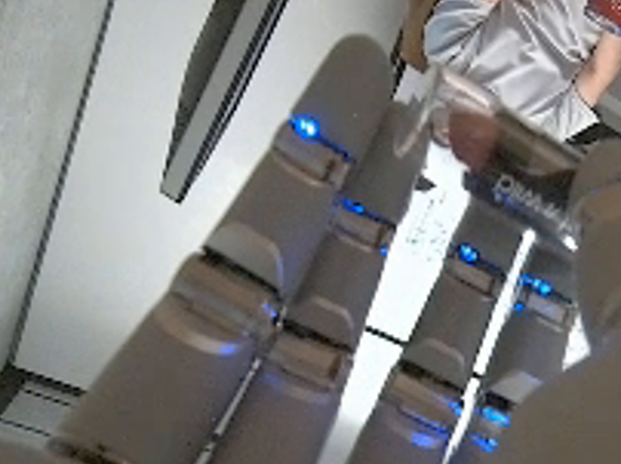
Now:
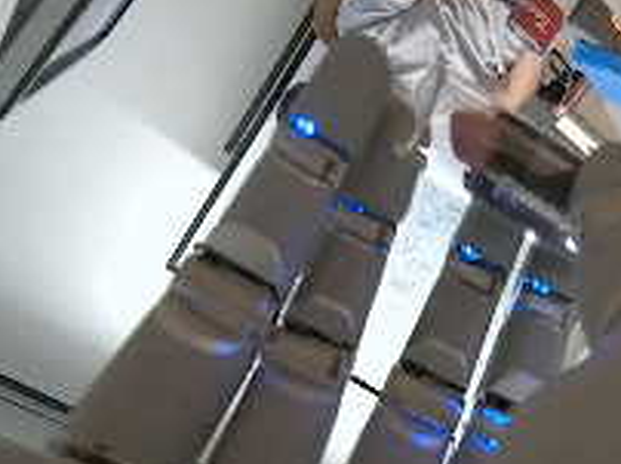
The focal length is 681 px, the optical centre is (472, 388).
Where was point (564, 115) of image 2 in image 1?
out of view
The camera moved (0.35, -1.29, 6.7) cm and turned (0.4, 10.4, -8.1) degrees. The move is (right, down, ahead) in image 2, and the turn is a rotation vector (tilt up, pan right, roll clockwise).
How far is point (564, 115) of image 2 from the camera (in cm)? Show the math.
Match in image 1: out of view, so can't triangulate
Estimated depth: about 111.9 cm
